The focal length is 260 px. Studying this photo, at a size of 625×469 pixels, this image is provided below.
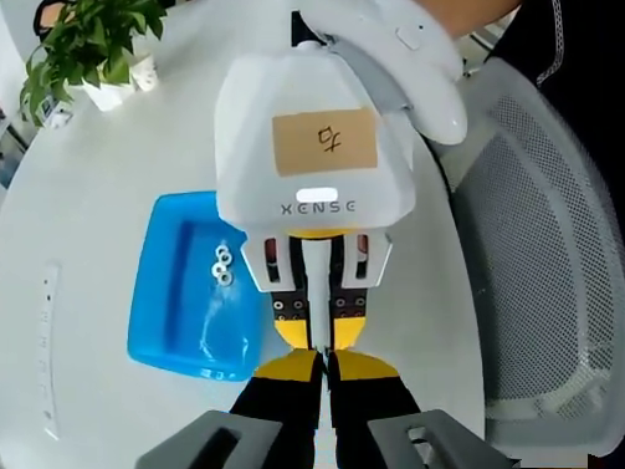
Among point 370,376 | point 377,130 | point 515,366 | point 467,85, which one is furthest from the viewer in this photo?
point 467,85

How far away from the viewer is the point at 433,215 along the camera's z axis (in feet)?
0.91

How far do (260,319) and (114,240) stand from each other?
0.23 m

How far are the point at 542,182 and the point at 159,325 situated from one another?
42.4cm

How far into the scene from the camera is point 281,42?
0.48 meters

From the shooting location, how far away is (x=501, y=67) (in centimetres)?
20.1

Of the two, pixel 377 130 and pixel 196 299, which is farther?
pixel 196 299

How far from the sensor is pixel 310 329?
16.5 centimetres

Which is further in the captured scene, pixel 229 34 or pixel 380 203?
pixel 229 34

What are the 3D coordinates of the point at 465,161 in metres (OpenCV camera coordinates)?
(0.210, -0.101, 0.308)

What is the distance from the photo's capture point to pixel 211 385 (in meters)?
0.21

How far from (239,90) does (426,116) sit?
0.177 feet

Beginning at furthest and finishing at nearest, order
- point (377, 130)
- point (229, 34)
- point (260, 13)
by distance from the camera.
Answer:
point (260, 13)
point (229, 34)
point (377, 130)

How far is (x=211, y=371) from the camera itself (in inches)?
6.86

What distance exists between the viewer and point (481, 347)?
0.23 m

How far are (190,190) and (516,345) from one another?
0.42 m

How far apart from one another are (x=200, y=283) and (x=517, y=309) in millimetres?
333

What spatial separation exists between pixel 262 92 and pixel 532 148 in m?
0.30

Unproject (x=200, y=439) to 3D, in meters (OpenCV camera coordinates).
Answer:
(-0.028, 0.049, 0.045)

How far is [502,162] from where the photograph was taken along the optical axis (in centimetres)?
24.9

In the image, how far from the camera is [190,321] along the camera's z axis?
235 mm

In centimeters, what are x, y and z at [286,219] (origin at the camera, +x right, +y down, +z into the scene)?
(-0.7, -0.4, 6.6)

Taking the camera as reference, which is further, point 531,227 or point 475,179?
point 475,179
